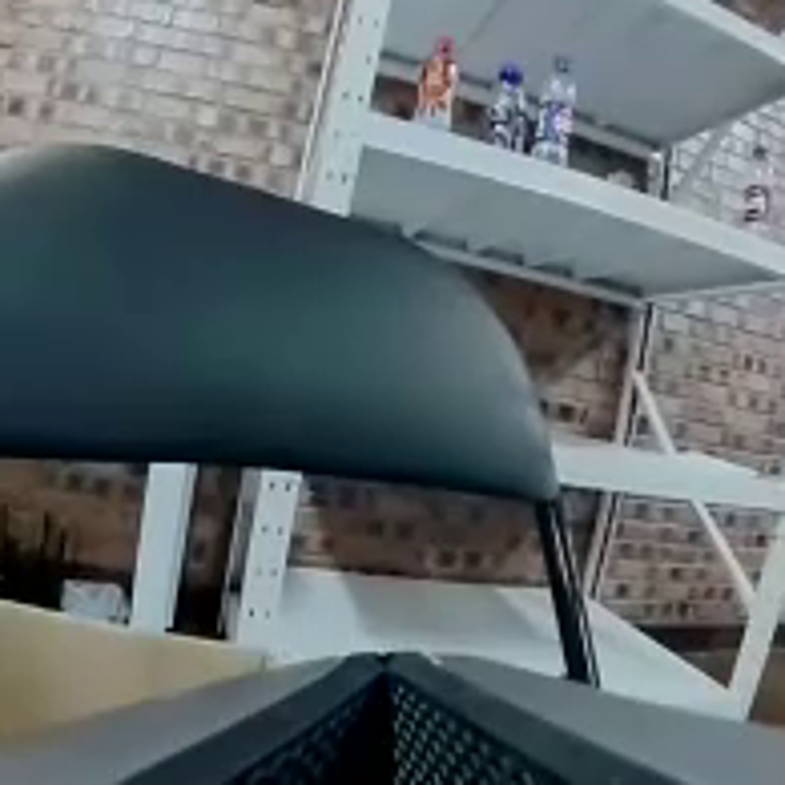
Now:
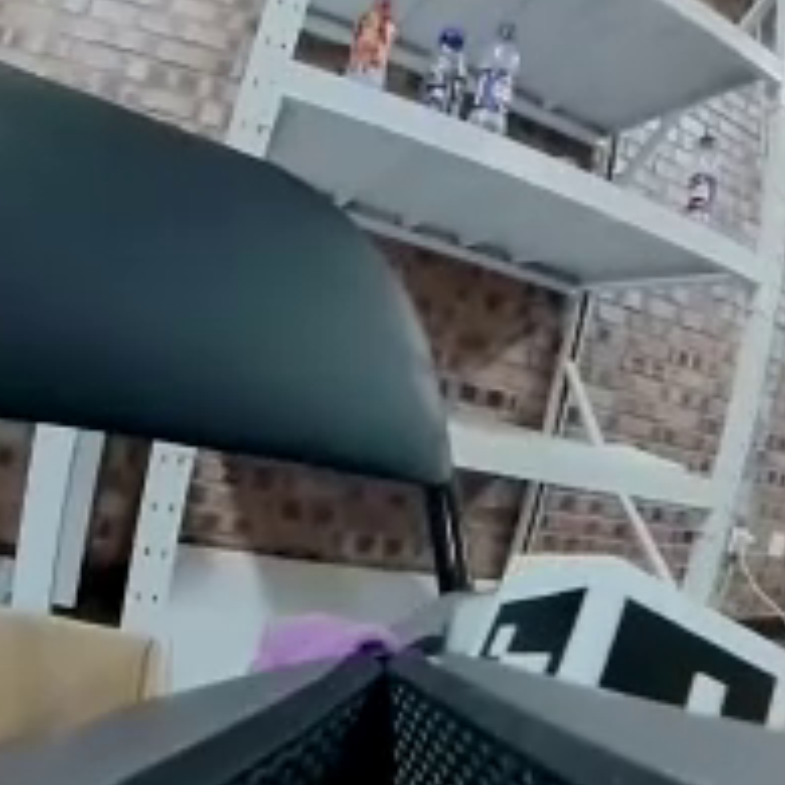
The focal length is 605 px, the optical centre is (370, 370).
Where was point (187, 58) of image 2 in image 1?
[254, 103]
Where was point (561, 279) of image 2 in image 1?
[624, 293]
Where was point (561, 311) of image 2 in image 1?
[626, 324]
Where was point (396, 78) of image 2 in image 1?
[459, 112]
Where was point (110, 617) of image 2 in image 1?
[218, 634]
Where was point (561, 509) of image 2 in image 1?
[635, 517]
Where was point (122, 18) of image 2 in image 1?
[190, 68]
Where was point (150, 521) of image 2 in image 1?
[262, 544]
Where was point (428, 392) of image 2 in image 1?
[532, 418]
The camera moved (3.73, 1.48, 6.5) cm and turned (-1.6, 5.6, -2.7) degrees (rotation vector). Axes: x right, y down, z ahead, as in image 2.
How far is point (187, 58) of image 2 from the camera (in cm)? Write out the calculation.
In image 1: (254, 103)
Lens distortion: too large to triangulate
Estimated depth ~ 127.6 cm
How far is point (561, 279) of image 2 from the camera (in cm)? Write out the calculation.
In image 1: (624, 293)
Lens distortion: too large to triangulate
Estimated depth ~ 153.1 cm
